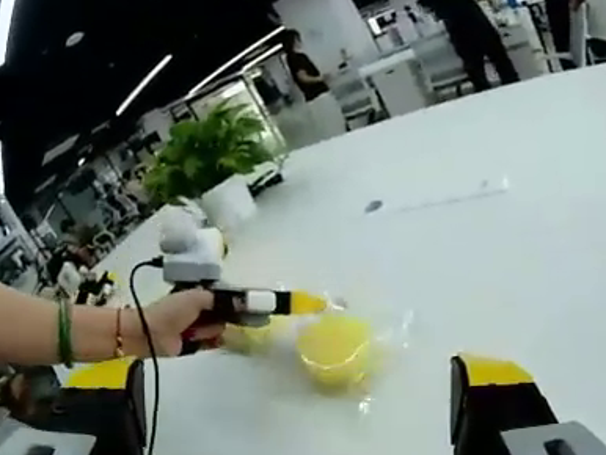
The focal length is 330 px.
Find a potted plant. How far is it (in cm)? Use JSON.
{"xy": [209, 151], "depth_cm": 82.2}
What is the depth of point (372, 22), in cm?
524.5
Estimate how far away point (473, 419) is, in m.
0.07
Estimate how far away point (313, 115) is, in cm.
320.0
